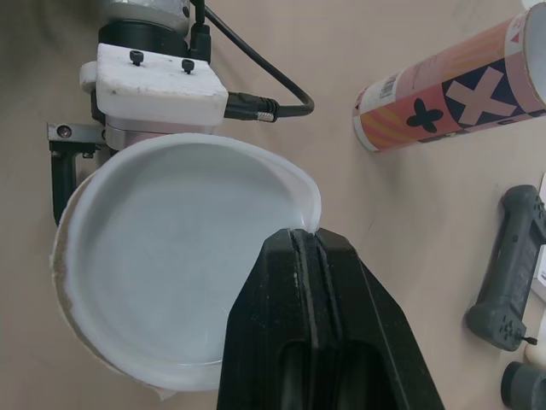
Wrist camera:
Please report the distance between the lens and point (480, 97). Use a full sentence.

The photo places point (480, 97) at a depth of 8.8in.

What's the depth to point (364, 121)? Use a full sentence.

Point (364, 121) lies at roughly 12.3in from the camera.

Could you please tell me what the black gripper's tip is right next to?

The rim of the white round dish

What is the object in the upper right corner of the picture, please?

A patterned orange and pink cylindrical container

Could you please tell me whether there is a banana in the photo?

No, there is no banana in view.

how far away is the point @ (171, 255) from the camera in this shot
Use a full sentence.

Along the camera's viewing axis, the point @ (171, 255) is 3.8in out.

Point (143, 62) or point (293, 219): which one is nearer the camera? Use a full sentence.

Between point (143, 62) and point (293, 219), the one closer to the camera is point (293, 219).

